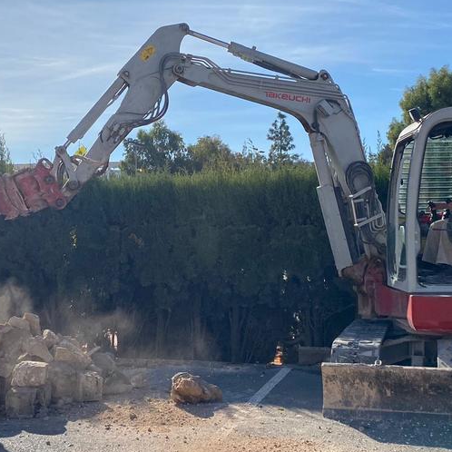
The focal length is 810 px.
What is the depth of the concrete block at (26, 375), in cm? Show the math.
Opposite edges: (10, 373), (48, 373)
True size ≈ 37.5 cm
Apparent size = 48 − 10 = 38 px
Distance from the camera = focal length × true size ÷ apparent size = 810 × 37.5 ÷ 38 = 799.3 cm
